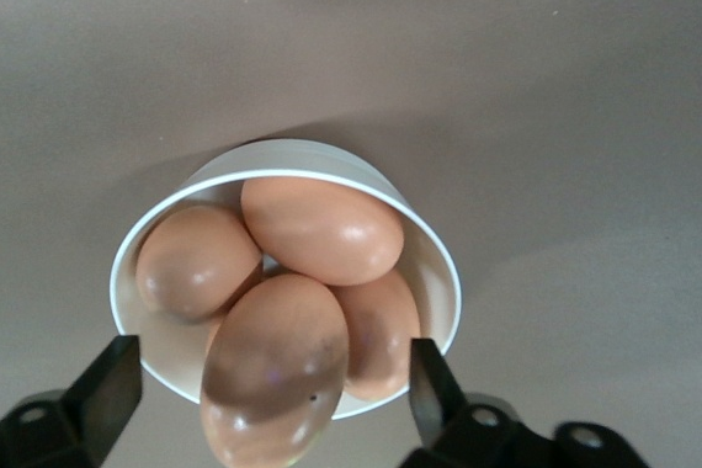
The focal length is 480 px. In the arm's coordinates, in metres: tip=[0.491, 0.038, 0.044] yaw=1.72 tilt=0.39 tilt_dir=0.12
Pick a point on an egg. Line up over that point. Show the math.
Egg: pixel (276, 372)
Where the gripper would land: (279, 350)
Offset right in the image: about 0.001 m
Offset up in the image: about 0.014 m, ignoring height (the point only appears below the landing spot because of the viewpoint)
Image right, in the arm's axes = (cos(yaw), sin(yaw)) = (cos(1.72), sin(1.72)) = (-0.149, 0.989)
Image up, in the arm's axes = (-sin(yaw), cos(yaw)) = (-0.989, -0.149)
Move = offset right * image right + offset up * image up = 0.001 * (-0.149, 0.989) + 0.014 * (-0.989, -0.149) = (-0.014, -0.001) m
New position = tip + move = (0.491, 0.038) + (-0.014, -0.001) = (0.477, 0.037) m
Length of the move = sqrt((-0.014)^2 + (-0.001)^2) = 0.014 m
Lined up before moving (within 0.02 m)? 0.014 < 0.02, so yes
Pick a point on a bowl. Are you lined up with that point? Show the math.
Bowl: pixel (157, 361)
Where the gripper would land: (279, 350)
Offset right in the image: about -0.048 m
Offset up in the image: about -0.019 m
Image right, in the arm's axes = (cos(yaw), sin(yaw)) = (cos(1.72), sin(1.72)) = (-0.149, 0.989)
Image up, in the arm's axes = (-sin(yaw), cos(yaw)) = (-0.989, -0.149)
Move = offset right * image right + offset up * image up = -0.048 * (-0.149, 0.989) + (-0.019) * (-0.989, -0.149) = (0.026, -0.045) m
New position = tip + move = (0.491, 0.038) + (0.026, -0.045) = (0.517, -0.007) m
Length of the move = sqrt(0.026^2 + (-0.045)^2) = 0.052 m
Lined up (within 0.02 m)? 0.052 >= 0.02, so no
